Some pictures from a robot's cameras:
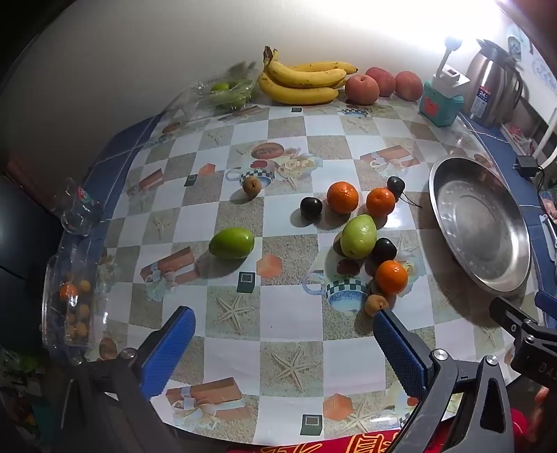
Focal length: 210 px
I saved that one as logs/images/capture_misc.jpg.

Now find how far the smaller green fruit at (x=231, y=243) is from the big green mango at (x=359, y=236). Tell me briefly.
Approximately 13.5 cm.
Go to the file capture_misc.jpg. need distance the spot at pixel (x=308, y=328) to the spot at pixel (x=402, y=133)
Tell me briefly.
35.9 cm
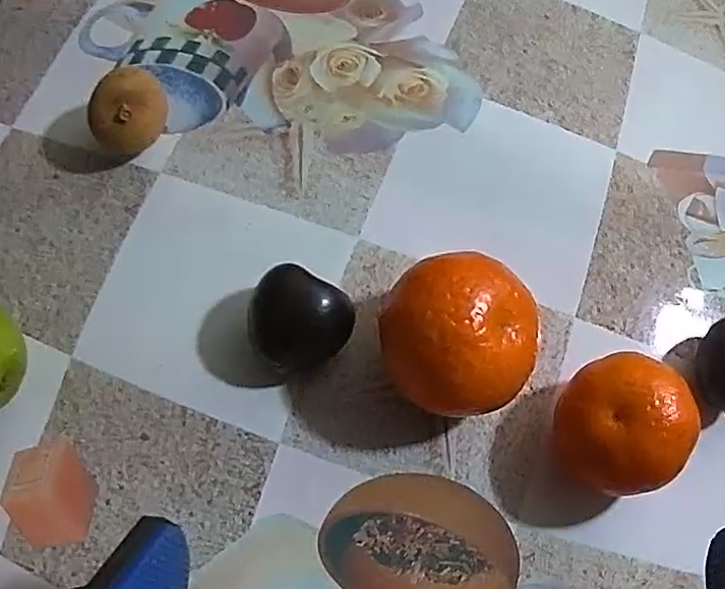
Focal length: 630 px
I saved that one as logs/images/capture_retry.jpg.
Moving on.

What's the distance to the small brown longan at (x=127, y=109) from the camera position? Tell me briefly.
Its depth is about 16.7 cm.
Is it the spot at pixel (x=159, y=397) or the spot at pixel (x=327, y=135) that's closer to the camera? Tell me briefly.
The spot at pixel (x=159, y=397) is closest.
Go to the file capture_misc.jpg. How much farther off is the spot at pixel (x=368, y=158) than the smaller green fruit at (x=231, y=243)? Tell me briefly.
The spot at pixel (x=368, y=158) is farther by 6.3 cm.
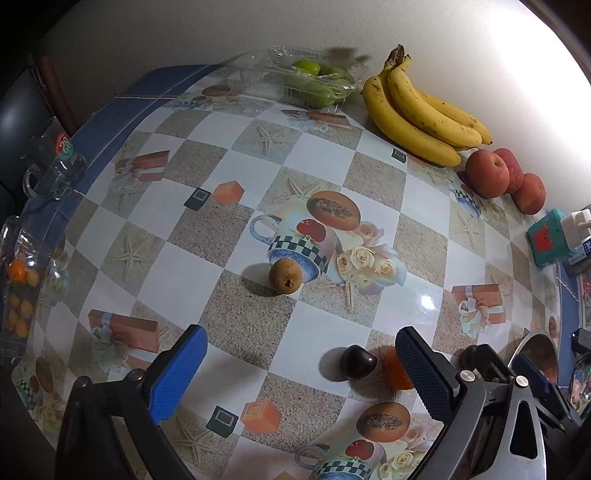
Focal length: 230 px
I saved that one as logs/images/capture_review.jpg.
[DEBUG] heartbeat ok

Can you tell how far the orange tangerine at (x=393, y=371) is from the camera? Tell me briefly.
14.0 cm.
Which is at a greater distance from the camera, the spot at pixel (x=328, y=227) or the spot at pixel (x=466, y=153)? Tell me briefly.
The spot at pixel (x=466, y=153) is the more distant one.
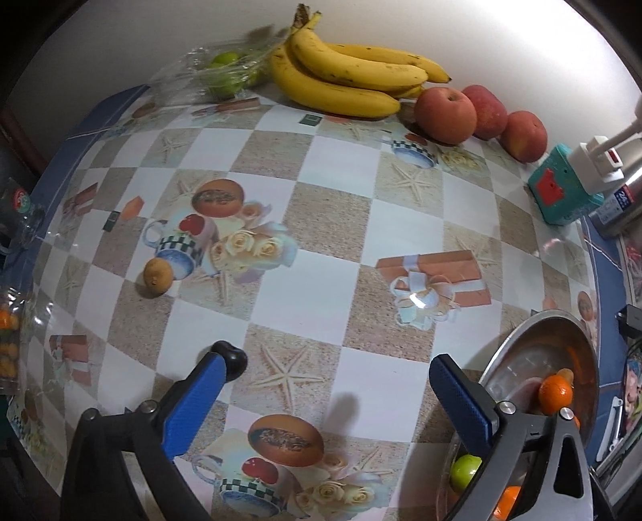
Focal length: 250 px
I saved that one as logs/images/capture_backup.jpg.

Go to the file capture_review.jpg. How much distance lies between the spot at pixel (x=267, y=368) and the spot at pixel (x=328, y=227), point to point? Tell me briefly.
It comes to 13.0 cm.
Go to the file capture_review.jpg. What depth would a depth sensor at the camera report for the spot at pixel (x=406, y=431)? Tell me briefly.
The depth is 14.3 cm.
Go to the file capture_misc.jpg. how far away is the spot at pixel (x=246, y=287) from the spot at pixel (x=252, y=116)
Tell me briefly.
The distance is about 32.9 cm.
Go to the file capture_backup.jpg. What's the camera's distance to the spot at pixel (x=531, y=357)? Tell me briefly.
Maybe 16.1 cm.
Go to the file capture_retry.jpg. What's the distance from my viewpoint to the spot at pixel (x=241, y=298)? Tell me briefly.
About 17.1 cm.
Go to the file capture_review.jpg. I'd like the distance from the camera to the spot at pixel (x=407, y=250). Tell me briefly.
It's 20.2 cm away.
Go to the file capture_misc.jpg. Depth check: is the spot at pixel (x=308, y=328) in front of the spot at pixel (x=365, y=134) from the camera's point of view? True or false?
True
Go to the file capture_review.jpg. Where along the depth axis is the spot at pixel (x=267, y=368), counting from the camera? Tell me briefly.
15.8 cm.
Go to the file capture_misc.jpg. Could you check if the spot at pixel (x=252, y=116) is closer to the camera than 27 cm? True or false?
False
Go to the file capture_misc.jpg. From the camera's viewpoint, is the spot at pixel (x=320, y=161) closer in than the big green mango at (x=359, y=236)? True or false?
False
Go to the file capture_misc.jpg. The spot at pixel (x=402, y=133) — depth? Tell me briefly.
About 30.5 cm.
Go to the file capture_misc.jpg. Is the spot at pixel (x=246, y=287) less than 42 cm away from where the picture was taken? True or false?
True
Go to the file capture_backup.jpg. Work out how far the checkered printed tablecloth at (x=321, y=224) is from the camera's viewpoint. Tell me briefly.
Depth: 18.7 cm.
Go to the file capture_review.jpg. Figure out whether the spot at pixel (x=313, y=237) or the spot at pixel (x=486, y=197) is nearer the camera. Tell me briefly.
The spot at pixel (x=313, y=237) is closer to the camera.
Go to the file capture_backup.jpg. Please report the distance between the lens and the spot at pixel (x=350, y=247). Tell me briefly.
Maybe 18.2 cm.
